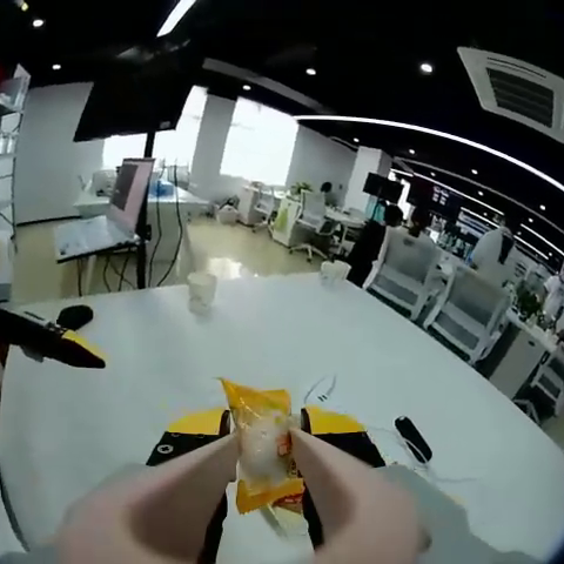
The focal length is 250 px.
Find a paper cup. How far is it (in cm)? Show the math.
Pixel: (201, 282)
Opposite edges: (202, 273), (202, 313)
Span in pixels = 313 - 273 = 40 px
Physical span: about 9.9 cm
Distance from the camera = focal length * physical span / span in pixels = 250 * 9.9 / 40 = 61.9 cm
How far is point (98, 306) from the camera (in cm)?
51.4
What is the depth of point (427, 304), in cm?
152.9
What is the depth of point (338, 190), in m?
5.726
